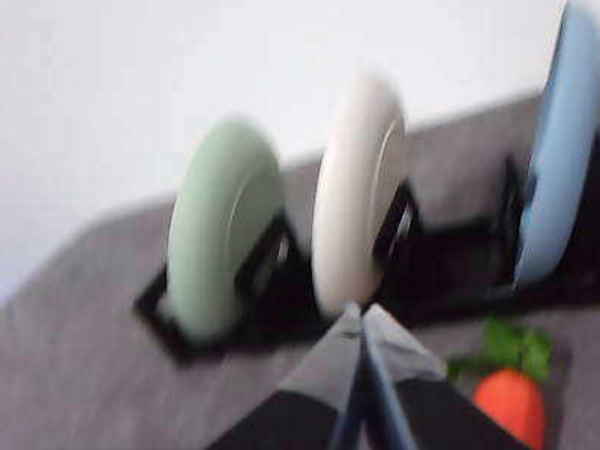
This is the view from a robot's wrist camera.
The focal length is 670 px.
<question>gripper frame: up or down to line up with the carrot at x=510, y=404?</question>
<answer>Down.</answer>
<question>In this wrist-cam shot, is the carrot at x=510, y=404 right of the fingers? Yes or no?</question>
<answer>Yes.</answer>
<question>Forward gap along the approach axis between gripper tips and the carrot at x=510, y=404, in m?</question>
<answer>Roughly 0.192 m.</answer>
